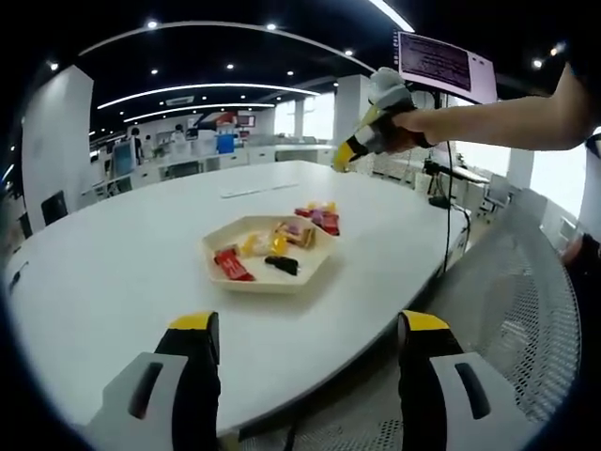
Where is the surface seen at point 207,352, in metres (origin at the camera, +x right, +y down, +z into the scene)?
(-0.042, 0.052, 0.063)

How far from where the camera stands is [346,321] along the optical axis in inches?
8.07

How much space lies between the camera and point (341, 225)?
438 millimetres

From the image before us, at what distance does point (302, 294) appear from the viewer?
0.243 m

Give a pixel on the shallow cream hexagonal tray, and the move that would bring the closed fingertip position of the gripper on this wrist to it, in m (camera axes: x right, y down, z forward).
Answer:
[268, 273], offset (-0.053, 0.013, 0.145)

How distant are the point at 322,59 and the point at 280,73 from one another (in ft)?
4.089

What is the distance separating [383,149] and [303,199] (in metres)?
0.320

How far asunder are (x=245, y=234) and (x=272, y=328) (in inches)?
8.25

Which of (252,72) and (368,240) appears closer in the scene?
(368,240)

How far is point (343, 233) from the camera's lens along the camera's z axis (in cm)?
39.9

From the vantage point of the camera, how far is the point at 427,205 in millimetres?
616

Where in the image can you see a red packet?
[228, 265]

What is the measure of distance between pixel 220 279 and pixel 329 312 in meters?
0.147

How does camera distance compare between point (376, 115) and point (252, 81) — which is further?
point (252, 81)

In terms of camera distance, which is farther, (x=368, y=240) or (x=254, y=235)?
(x=368, y=240)

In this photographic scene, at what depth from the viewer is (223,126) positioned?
4810mm

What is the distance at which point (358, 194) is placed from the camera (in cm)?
67.7

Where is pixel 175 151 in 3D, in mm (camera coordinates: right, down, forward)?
(-1549, -893, 1800)

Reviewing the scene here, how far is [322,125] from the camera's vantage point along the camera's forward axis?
4.816 metres
